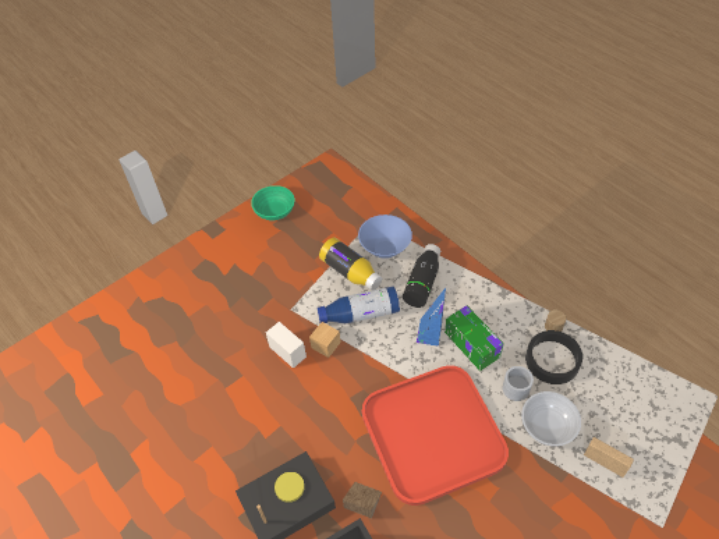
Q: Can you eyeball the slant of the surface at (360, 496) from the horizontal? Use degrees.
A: 39
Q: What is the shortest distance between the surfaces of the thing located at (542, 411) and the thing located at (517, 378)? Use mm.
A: 11
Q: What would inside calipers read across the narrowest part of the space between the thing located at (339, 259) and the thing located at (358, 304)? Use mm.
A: 9
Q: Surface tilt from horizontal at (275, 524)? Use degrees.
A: 1
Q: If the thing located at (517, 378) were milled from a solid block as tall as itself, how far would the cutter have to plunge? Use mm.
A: 27
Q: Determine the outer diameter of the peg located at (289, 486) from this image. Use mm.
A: 43
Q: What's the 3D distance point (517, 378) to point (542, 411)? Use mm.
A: 68
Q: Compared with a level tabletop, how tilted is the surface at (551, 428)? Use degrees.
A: 0
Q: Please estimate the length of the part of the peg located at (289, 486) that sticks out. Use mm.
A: 7
